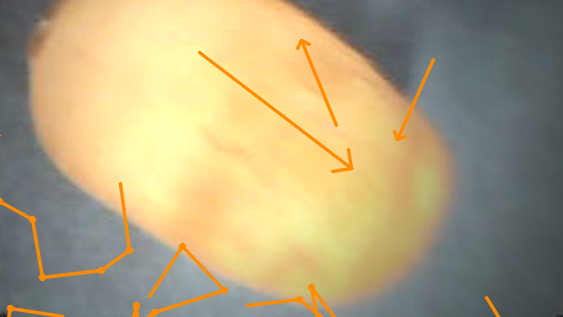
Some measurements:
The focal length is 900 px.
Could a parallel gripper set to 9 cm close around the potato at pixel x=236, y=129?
Yes
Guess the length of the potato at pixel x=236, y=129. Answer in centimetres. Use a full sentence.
The actual length of the potato at pixel x=236, y=129 is close to 9.2 cm.
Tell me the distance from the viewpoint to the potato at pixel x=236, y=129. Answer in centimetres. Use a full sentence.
The z-distance from the camera to the potato at pixel x=236, y=129 is 16.8 cm.
